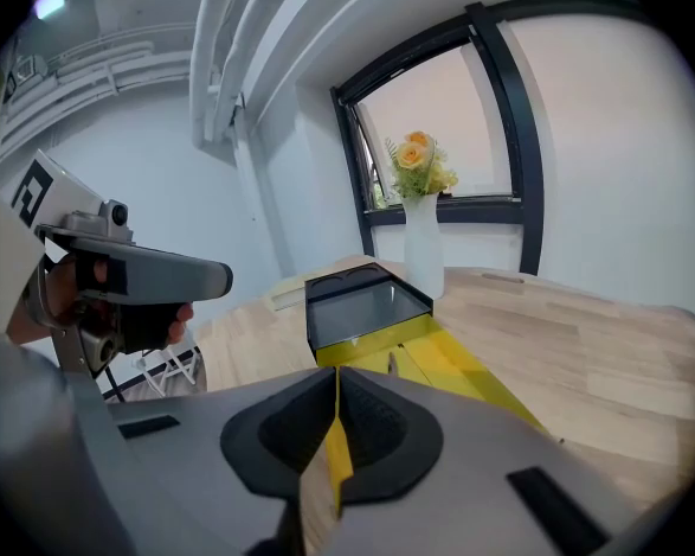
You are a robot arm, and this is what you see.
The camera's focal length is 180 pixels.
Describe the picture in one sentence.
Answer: A wide-angle view past a gripper's dark jaws shows a wooden table with a yellow and black box-like object and a white vase of flowers by a window, while a hand holds another gripper device on the left.
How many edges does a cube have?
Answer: A cube has 12 edges.
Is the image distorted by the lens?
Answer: Yes, it has strong fisheye distortion, with dark corners.
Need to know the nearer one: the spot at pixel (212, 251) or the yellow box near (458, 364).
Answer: the yellow box near (458, 364)
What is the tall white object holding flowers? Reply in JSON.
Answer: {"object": "vase"}
